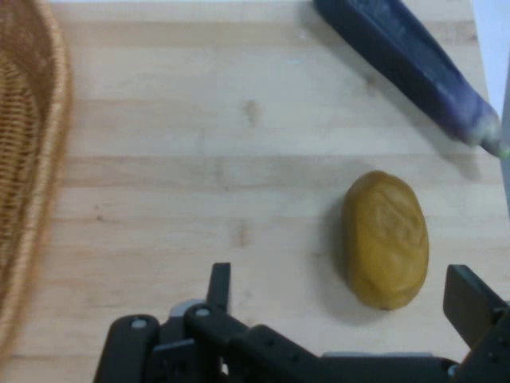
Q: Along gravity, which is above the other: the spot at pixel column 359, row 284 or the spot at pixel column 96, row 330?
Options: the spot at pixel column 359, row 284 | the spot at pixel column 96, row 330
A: the spot at pixel column 359, row 284
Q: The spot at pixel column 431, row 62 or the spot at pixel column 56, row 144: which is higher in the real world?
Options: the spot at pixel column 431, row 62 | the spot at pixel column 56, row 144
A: the spot at pixel column 56, row 144
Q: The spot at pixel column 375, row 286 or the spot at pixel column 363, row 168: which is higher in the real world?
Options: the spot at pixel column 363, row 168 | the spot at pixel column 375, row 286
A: the spot at pixel column 375, row 286
